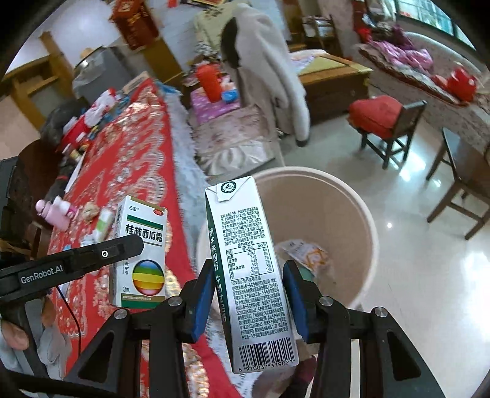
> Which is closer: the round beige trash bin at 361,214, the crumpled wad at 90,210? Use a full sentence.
The nearer to the camera, of the round beige trash bin at 361,214 and the crumpled wad at 90,210, is the round beige trash bin.
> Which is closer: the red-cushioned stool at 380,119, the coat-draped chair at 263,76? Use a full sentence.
The nearer to the camera, of the red-cushioned stool at 380,119 and the coat-draped chair at 263,76, is the coat-draped chair.
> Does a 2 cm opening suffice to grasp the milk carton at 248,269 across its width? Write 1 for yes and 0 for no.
0
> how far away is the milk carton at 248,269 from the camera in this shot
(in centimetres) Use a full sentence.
Relative to the camera, the milk carton at 248,269 sits at a depth of 9.6 cm.
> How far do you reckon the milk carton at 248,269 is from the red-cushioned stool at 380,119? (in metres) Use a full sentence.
As the crow flies, the milk carton at 248,269 to the red-cushioned stool at 380,119 is 1.126 m.
